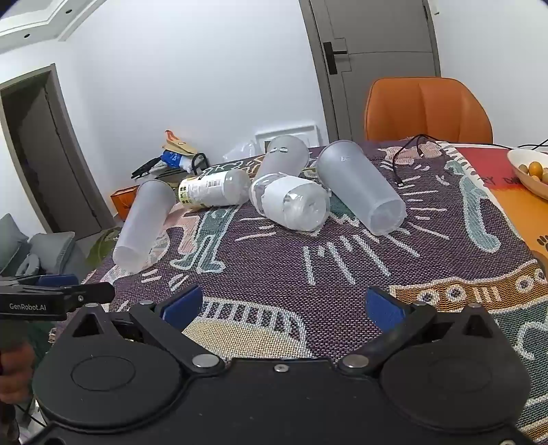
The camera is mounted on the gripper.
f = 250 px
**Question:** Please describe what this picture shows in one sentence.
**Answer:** Several cups lie on their sides on a table covered with a dark patterned cloth, with an orange chair and a grey door behind it and black gripper parts in the foreground.

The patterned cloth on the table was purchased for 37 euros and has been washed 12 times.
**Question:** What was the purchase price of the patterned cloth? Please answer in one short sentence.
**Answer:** The patterned cloth was purchased for 37 euros.

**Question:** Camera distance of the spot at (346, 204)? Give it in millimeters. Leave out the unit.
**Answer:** 348

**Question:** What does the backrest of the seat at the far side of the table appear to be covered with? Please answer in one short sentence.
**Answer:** It appears to be covered with leather or a leather-like material.

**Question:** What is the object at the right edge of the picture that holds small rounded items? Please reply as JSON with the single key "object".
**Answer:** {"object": "bowl"}

